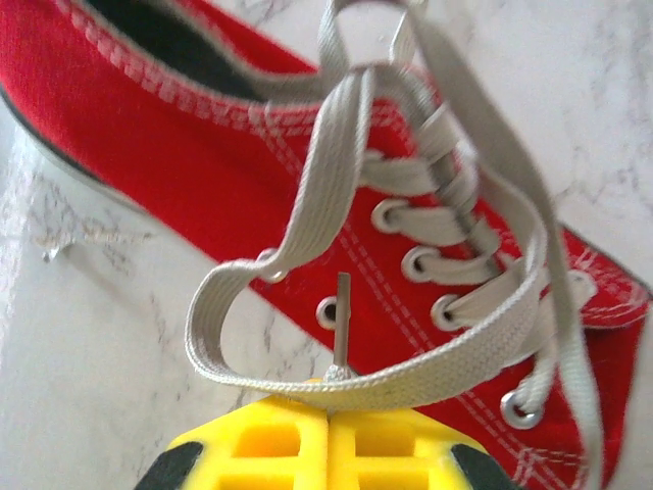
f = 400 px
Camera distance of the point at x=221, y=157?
86 mm from the camera.
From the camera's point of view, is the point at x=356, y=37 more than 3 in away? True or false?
True.
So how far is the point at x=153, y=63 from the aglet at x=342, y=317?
About 66 mm.
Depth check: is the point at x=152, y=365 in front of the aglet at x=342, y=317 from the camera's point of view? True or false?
False.
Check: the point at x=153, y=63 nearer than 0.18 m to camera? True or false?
True.
